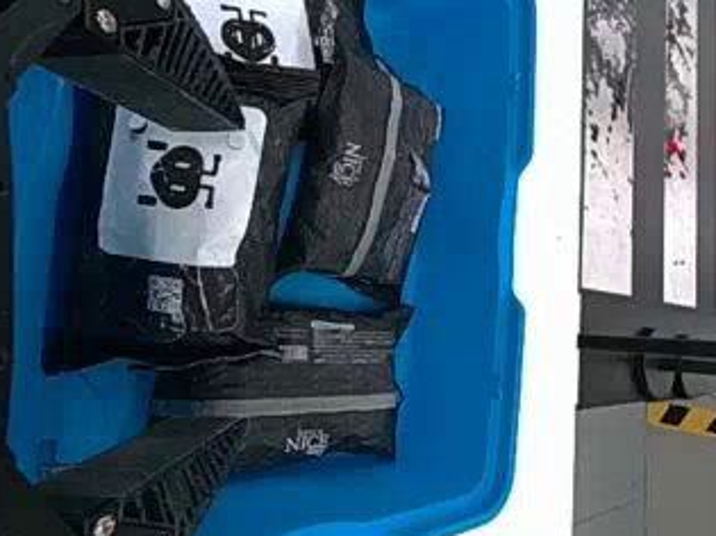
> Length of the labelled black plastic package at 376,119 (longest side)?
Approximately 4.3 in
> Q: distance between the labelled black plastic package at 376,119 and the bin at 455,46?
Approximately 4.4 in
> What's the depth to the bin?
Approximately 12.5 in
